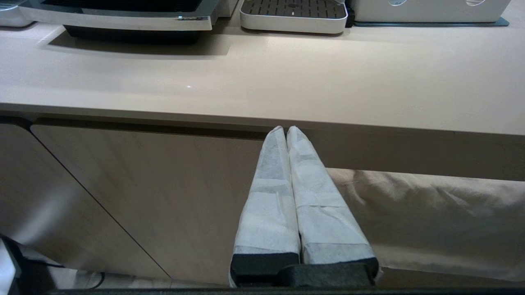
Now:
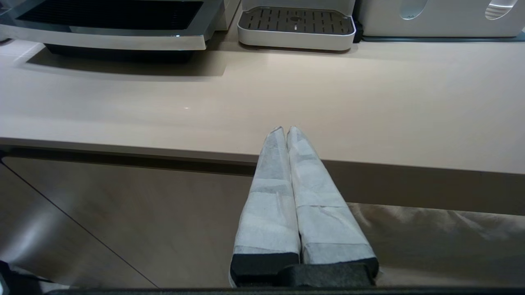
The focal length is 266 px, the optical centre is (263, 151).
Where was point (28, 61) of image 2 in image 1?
[49, 43]
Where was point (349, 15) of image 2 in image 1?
[342, 2]
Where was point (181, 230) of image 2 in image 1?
[188, 201]
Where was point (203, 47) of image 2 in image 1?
[210, 28]
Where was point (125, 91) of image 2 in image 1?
[139, 68]
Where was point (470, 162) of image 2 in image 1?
[445, 125]
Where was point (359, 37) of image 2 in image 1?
[351, 23]
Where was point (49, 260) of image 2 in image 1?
[60, 239]
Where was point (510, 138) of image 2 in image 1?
[482, 105]
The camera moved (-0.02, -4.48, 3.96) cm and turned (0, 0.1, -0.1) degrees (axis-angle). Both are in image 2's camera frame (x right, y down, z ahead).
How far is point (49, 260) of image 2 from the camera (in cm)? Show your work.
In image 1: (60, 239)
Lens distortion: small
Corrected for the turn = (60, 239) rotated by (0, -0.1, 0.1) degrees = (59, 239)
Shift in y = 239 − 260 = -21 px
Pixels from centre = 239 − 151 = 88 px
Depth = (focal length × move down − pixels from centre × move ahead) ÷ shift = (266 × (-4.48) − 88 × 3.96) ÷ (-21) = (-1191.68 − 348.48) ÷ (-21) = -1540.16 ÷ (-21) = 73.3 cm
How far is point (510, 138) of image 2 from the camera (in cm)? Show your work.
In image 1: (482, 105)
Lens distortion: small
Corrected for the turn = (482, 105) rotated by (0, -0.1, 0.1) degrees = (481, 105)
Shift in y = 105 − 138 = -33 px
Pixels from centre = 105 − 151 = -46 px
Depth = (focal length × move down − pixels from centre × move ahead) ÷ shift = (266 × (-4.48) − (-46) × 3.96) ÷ (-33) = (-1191.68 − (-182.16)) ÷ (-33) = -1009.52 ÷ (-33) = 30.6 cm
